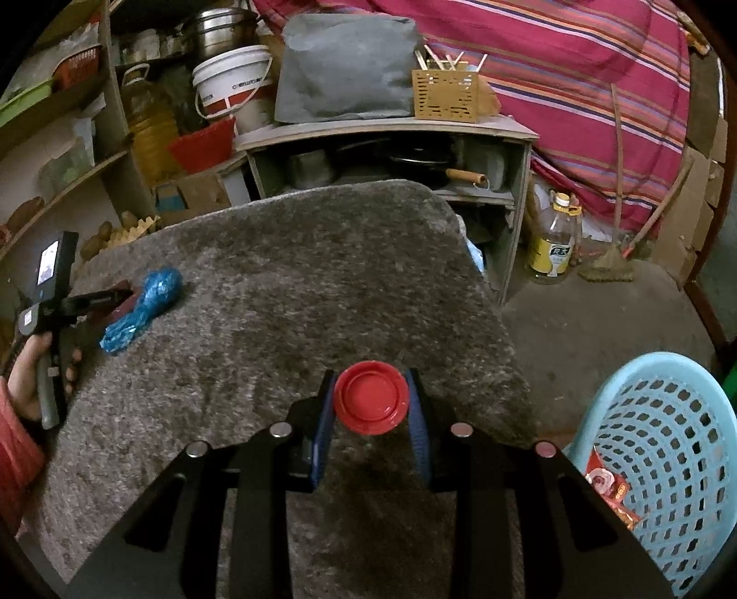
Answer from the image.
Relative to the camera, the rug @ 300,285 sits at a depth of 24.6 centimetres.
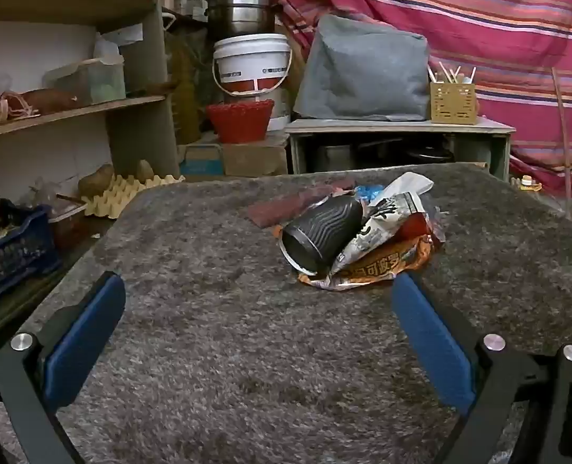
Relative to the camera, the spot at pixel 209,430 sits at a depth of 18.4 centimetres.
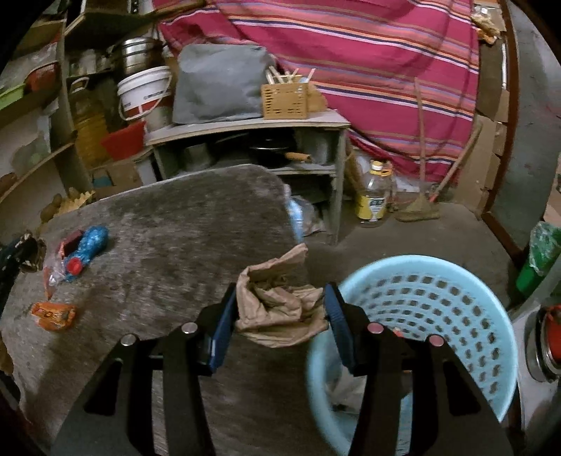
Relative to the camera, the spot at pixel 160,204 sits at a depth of 38.1 centimetres.
